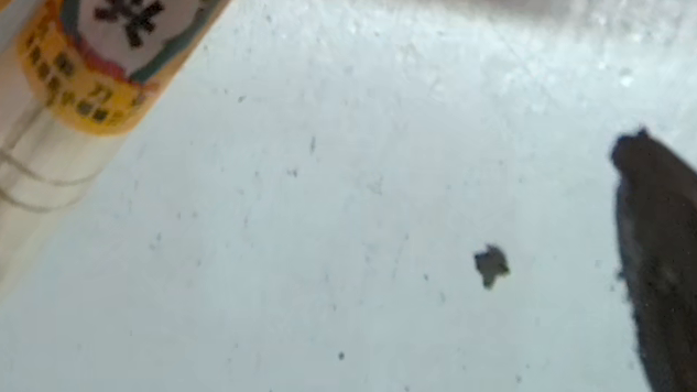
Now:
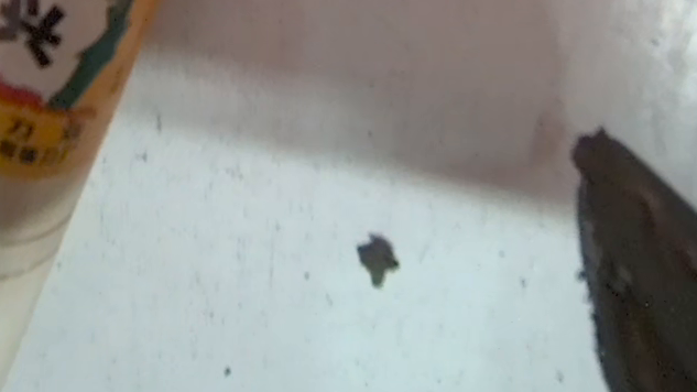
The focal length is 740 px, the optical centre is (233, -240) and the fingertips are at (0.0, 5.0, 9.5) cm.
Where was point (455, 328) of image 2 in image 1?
[548, 324]
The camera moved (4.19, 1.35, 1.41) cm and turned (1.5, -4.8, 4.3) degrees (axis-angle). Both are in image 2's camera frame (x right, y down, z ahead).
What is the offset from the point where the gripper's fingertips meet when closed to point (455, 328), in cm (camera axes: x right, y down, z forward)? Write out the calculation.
Match in image 1: (548, 324)
Lens distortion: small
With the camera's turn undone = (548, 324) rotated by (-1.5, 4.8, -4.3) degrees = (677, 352)
Parallax in x = 677 - 455 = 222 px
Pixels from centre = 677 - 233 = 444 px
Depth = (focal length · move right - pixels from centre · move ahead) / parallax = (740 · 4.19 - 444 · 1.41) / 222 = (3100.6 - 626.04) / 222 = 2474.56 / 222 = 11.1 cm
Right of the camera ≈ 3.3 cm
Down from the camera ≈ 8.0 cm
From the fingertips = (right, down, depth) - fingertips = (3.3, 8.0, 11.1) - (0.0, 5.0, 9.5) = (3.3, 3.0, 1.6) cm
Between the fingers? no
